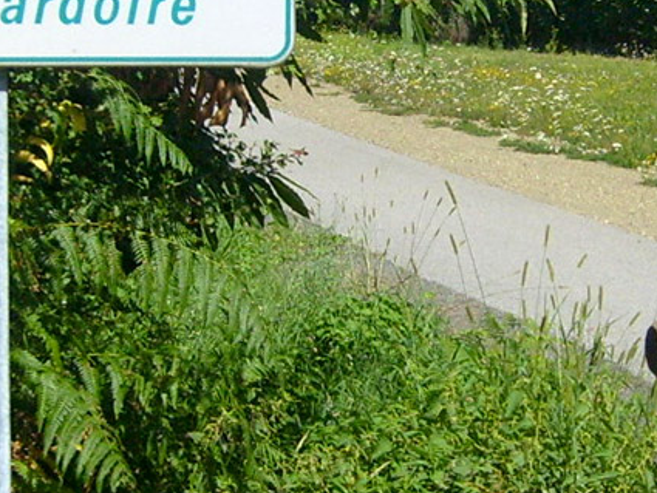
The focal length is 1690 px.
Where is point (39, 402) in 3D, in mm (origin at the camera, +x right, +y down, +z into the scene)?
(-600, 324, 3598)

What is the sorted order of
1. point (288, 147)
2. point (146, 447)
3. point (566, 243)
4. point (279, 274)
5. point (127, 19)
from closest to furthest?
point (127, 19)
point (146, 447)
point (279, 274)
point (566, 243)
point (288, 147)

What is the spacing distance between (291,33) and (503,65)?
20569 millimetres

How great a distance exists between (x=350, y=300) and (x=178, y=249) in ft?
2.71

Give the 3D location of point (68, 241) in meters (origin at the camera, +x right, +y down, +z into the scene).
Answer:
(-0.59, -0.01, 3.91)

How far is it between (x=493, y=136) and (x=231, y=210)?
10762mm

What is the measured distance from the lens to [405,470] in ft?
12.9

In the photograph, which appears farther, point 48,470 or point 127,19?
point 48,470

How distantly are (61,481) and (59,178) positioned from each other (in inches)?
37.5

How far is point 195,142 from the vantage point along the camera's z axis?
4.65 metres

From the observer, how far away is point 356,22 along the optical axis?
4.72 meters

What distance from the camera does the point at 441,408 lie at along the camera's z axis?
14.0 ft

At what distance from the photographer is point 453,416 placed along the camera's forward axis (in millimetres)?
4222

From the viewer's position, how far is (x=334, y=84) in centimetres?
1992

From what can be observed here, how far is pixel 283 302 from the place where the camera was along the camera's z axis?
4846 millimetres

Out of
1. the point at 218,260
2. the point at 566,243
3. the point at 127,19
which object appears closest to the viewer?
the point at 127,19

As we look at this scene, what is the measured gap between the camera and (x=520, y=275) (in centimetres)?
902

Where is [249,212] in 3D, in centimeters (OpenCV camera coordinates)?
(-22, -10, 473)

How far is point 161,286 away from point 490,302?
14.3ft

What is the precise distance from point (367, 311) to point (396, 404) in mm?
484

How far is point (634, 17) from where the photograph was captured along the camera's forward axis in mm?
26864

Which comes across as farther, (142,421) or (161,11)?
(142,421)

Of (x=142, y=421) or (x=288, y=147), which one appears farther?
(x=288, y=147)
